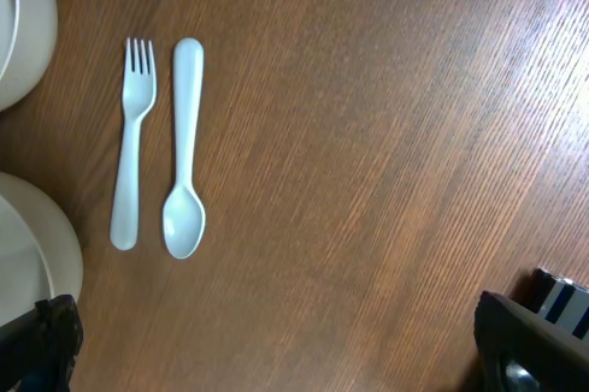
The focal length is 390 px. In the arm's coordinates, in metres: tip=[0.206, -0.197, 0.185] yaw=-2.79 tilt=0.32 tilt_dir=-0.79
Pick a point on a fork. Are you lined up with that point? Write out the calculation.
Fork: at (139, 95)
Spot straight below the gripper: (305, 184)
Error right in the picture ≈ -0.123 m
Error up in the picture ≈ 0.064 m
Picture right, in the arm's axes = (cos(yaw), sin(yaw)) = (cos(-2.79), sin(-2.79)) = (-0.939, -0.344)
Picture up, in the arm's axes = (-sin(yaw), cos(yaw)) = (0.344, -0.939)
Move = error right × picture right + error up × picture up = -0.123 × (-0.939, -0.344) + 0.064 × (0.344, -0.939) = (0.138, -0.018) m
Target = tip + move = (0.206, -0.197) + (0.138, -0.018) = (0.344, -0.215) m
Length of the move = √(0.138² + (-0.018)²) = 0.139 m
Lined up (within 0.02 m)? 0.139 ≥ 0.02, so no
